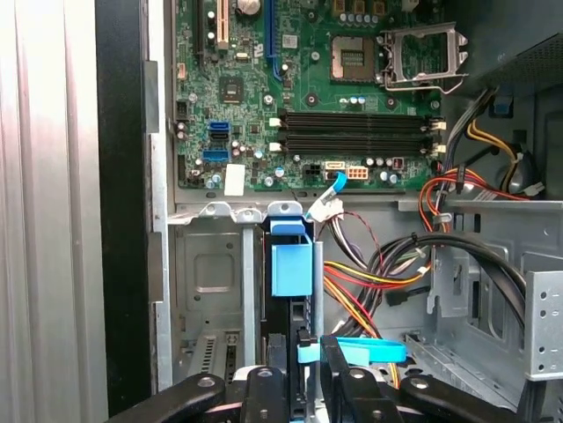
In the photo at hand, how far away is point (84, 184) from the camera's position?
1.025ft

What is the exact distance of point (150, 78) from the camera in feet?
0.50

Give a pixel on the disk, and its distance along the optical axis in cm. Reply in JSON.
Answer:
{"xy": [298, 300], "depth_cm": 18.2}

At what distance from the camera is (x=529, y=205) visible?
221mm

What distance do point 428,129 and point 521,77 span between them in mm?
82

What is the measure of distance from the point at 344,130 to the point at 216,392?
25.9 cm

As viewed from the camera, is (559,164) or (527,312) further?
(559,164)

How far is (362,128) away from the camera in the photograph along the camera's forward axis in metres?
0.31

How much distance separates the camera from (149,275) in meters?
0.16

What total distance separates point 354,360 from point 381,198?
0.20m

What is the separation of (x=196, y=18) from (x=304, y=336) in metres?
0.27

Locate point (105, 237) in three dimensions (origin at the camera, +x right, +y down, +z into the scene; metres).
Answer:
(-0.075, 0.009, 0.148)

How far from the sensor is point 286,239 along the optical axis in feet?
0.58

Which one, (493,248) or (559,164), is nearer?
(493,248)

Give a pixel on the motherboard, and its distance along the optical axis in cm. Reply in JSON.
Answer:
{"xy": [325, 88], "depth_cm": 31.3}

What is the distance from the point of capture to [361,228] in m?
0.34

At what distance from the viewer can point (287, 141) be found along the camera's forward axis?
0.999 feet

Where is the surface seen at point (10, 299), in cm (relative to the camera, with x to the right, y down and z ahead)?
(-24.3, 7.4, 30.8)
